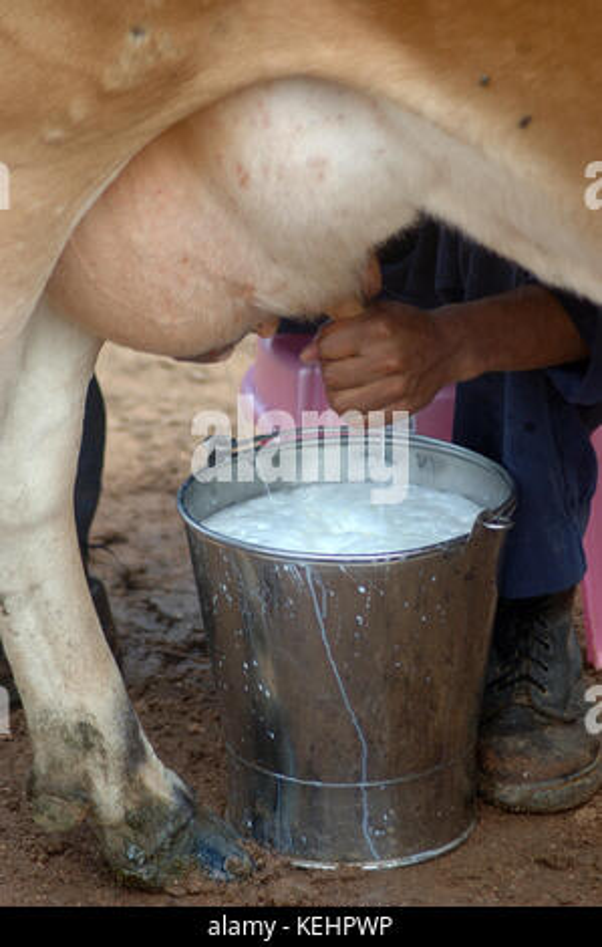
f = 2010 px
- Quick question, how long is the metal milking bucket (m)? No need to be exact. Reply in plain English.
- 0.4 m end to end.
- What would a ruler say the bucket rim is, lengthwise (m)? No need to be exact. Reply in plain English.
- About 0.3 m.
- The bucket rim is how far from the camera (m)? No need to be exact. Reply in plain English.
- Close to 1.7 m.
